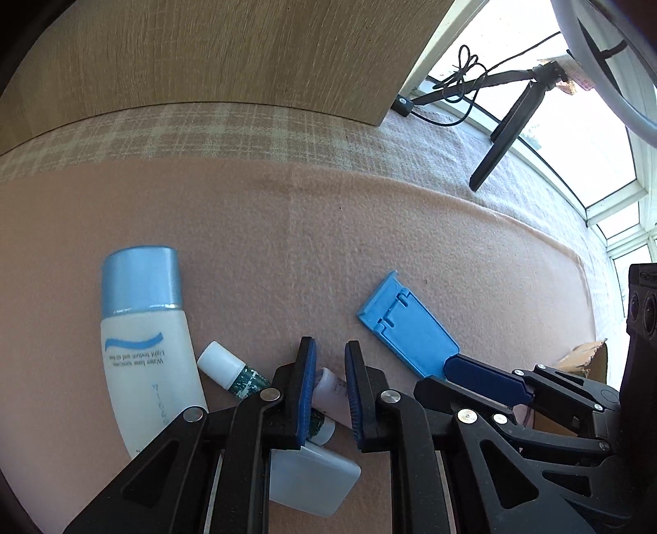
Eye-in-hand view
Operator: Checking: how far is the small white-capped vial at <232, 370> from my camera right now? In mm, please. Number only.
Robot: 99
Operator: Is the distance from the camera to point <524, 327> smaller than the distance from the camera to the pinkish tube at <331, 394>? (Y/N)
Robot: N
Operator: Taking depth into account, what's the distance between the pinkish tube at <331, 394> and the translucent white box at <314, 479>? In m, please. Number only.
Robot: 0.043
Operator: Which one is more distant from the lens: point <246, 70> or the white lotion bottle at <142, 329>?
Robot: point <246, 70>
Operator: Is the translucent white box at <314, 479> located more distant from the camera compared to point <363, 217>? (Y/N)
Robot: N
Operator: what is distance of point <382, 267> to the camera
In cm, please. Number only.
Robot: 15.4
